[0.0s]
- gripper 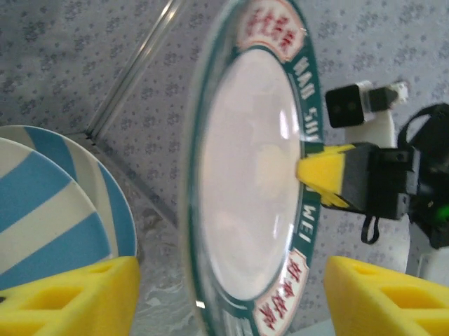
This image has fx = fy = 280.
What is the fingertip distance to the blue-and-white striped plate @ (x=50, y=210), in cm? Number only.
18.8
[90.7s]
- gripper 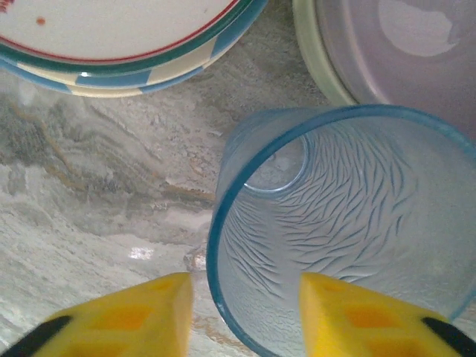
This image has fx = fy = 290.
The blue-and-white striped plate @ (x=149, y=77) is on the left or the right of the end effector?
left
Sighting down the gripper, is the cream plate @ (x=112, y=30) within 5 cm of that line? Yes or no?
No
